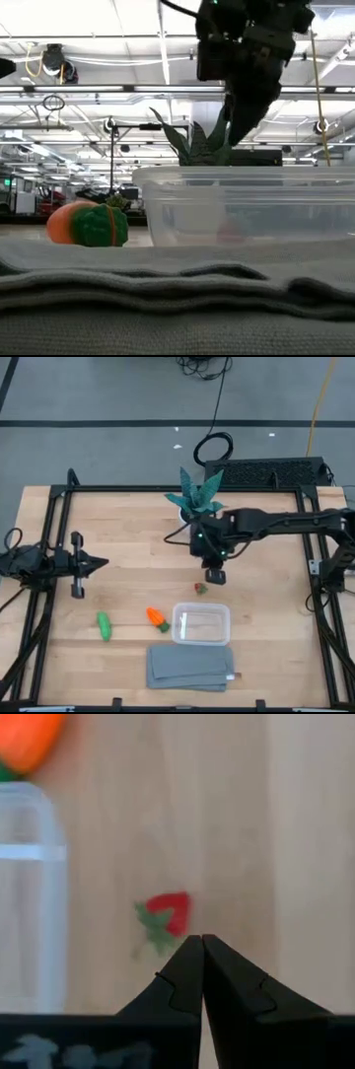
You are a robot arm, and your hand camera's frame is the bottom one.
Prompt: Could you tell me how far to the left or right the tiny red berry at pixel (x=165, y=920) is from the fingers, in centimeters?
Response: Probably 1.3 centimeters to the left.

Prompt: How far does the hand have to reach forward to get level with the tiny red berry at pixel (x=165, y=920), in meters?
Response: Roughly 0.099 meters.

